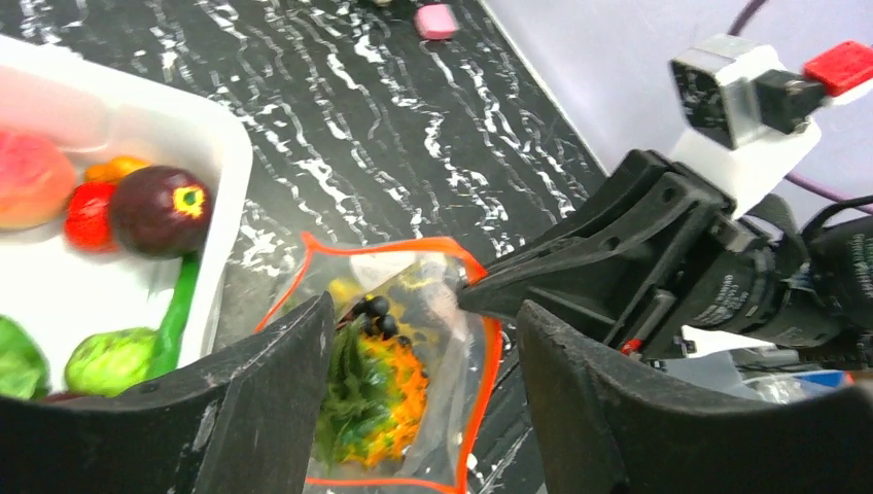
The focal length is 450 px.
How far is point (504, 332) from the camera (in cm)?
54.7
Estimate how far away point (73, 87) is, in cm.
29.2
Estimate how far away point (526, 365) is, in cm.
13.1
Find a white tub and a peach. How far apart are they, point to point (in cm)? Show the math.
White tub: pixel (107, 113), depth ≈ 31.7 cm
Peach: pixel (37, 172), depth ≈ 32.6 cm
Difference across the image ≈ 7.1 cm
Depth difference = 32.6 − 31.7 = 0.9 cm
Straight-line distance = √(difference across the image² + depth difference²) = √(7.1² + 0.9²) = 7.2 cm
